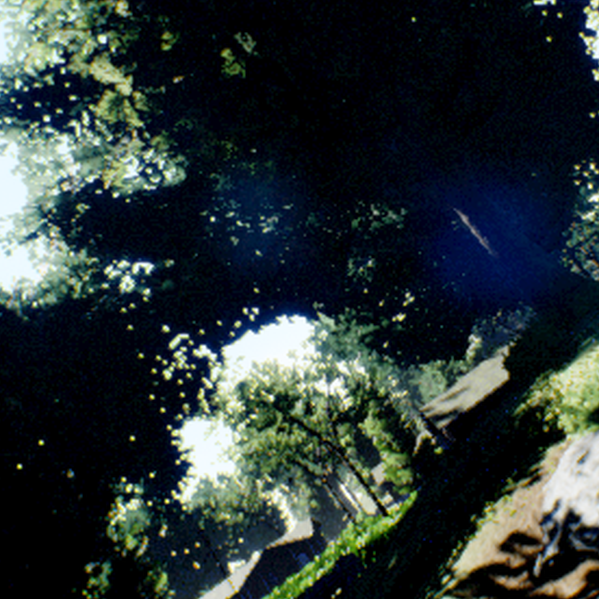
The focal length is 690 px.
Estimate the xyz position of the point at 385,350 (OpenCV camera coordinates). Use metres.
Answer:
(5.52, 2.98, 43.91)

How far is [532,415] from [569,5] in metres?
23.5

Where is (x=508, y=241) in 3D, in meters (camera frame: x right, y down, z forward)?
(9.17, -2.60, 29.42)

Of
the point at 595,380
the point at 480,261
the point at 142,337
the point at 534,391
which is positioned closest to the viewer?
the point at 595,380

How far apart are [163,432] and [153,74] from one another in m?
21.4

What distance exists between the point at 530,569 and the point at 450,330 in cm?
3338

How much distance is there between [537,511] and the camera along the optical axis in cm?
1264

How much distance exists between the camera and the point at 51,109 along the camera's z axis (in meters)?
32.8

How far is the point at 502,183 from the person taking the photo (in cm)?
3778

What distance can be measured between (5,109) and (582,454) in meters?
29.0

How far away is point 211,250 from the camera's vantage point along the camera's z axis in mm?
28251

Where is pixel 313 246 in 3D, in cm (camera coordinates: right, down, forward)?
(76, -266, 3269)

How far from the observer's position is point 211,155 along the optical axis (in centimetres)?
2461

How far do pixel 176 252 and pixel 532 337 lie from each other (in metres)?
15.2

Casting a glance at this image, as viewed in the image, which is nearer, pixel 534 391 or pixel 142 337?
pixel 534 391

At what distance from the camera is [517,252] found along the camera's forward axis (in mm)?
29133

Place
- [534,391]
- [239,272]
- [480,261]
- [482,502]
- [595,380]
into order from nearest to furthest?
[595,380]
[482,502]
[534,391]
[239,272]
[480,261]

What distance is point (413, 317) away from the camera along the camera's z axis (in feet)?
136

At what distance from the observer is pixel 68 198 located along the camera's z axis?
30.3 meters

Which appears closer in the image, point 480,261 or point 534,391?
point 534,391

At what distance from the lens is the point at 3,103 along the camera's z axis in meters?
32.5

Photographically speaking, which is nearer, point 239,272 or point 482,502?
point 482,502

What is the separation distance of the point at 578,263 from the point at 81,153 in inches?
1975
